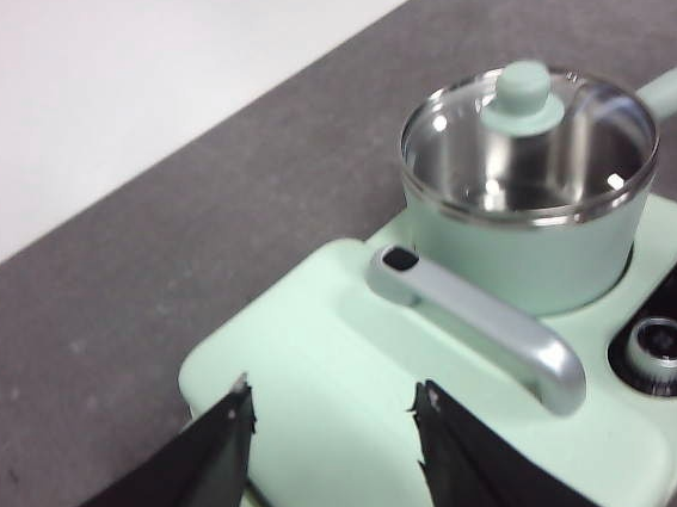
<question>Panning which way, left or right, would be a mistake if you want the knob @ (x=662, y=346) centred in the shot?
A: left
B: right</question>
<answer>A</answer>
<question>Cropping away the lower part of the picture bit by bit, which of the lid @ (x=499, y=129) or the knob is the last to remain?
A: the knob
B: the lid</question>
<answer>B</answer>
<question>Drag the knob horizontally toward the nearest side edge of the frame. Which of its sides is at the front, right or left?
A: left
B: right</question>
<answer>B</answer>
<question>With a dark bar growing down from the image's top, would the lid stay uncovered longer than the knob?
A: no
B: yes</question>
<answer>A</answer>
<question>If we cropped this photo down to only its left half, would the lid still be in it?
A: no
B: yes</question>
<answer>A</answer>
